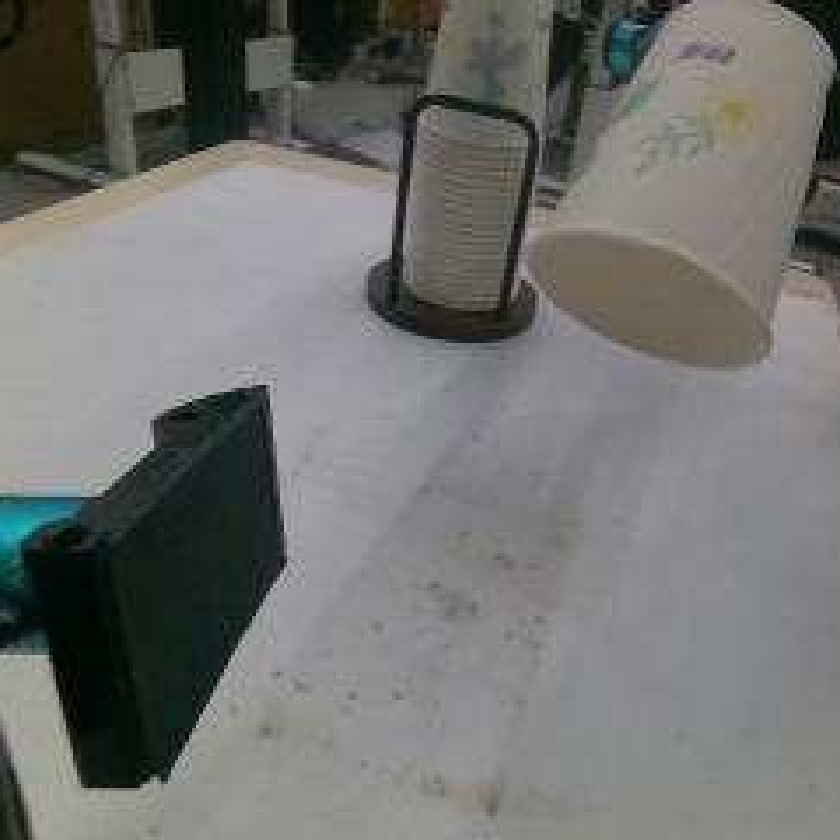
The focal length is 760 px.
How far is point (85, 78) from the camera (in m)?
2.146
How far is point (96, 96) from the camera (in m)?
2.189
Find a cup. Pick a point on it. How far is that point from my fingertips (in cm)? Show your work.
Where the fingertips would meet: pixel (579, 470), depth ≈ 11.4 cm
Cup: pixel (684, 173), depth ≈ 17.8 cm
Forward = object depth - fingertip depth = 17.8 - 11.4 = 6.4 cm
Right of the fingertips ≈ 3.0 cm
Down from the fingertips ≈ -6.5 cm
Straight-line distance = √(forward² + right² + down²) = √(6.4² + 3.0² + (-6.5)²) = 9.6 cm
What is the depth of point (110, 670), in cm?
5.9
